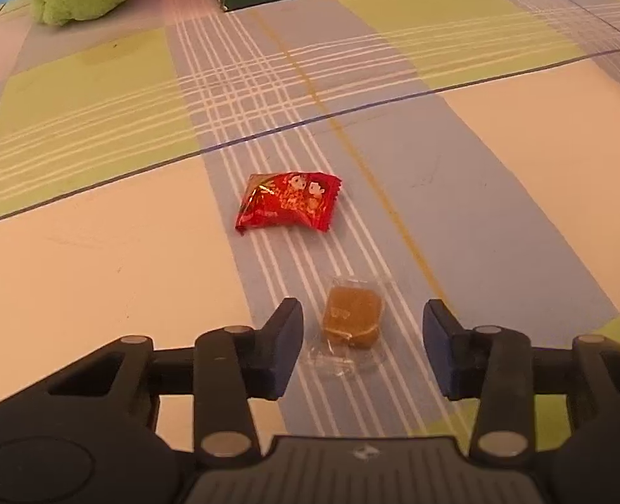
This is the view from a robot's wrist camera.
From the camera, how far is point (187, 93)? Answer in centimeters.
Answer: About 28.6cm
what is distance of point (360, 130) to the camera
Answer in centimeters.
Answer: About 25.5cm
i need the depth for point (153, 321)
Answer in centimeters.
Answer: About 19.2cm
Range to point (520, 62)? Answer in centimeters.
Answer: About 29.3cm
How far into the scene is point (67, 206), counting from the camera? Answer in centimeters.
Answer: About 23.3cm
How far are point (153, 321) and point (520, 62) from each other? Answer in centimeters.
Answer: About 28.8cm
